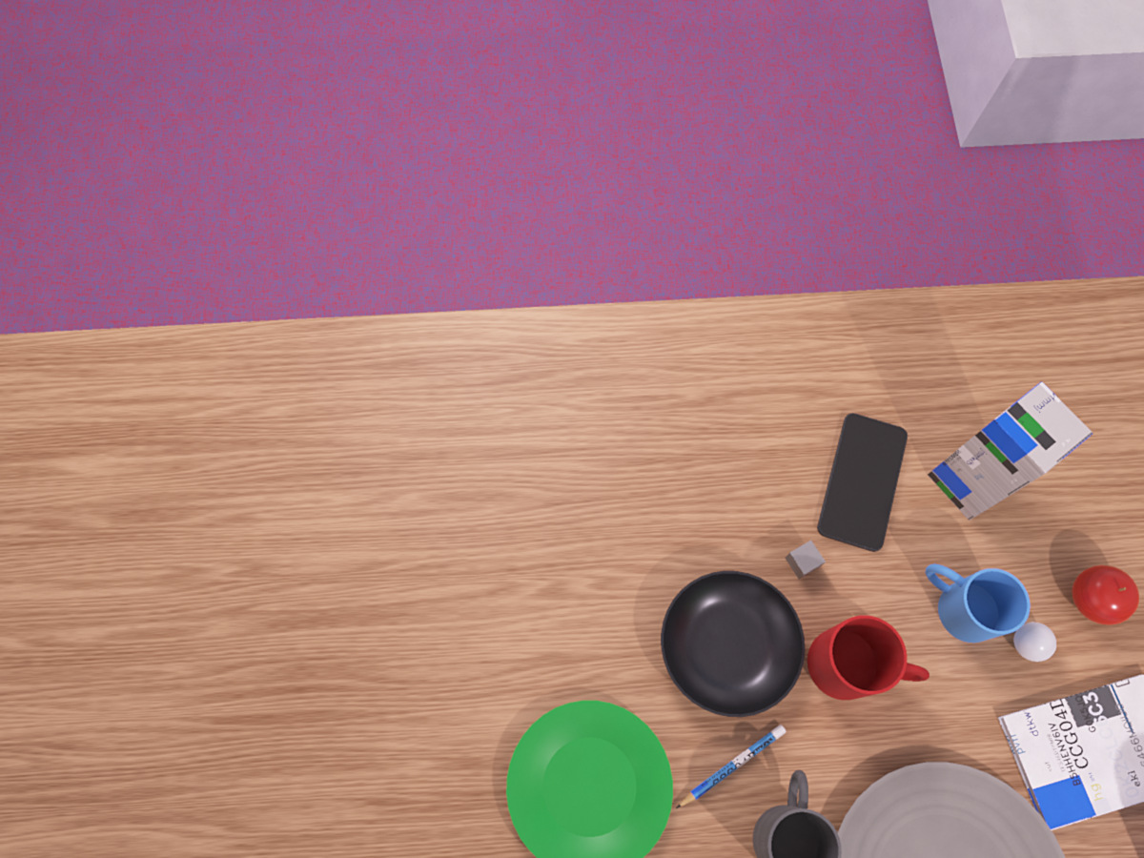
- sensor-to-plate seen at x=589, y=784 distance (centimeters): 103.4
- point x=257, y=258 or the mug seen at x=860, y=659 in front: mug seen at x=860, y=659
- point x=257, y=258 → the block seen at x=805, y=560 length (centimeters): 145.2
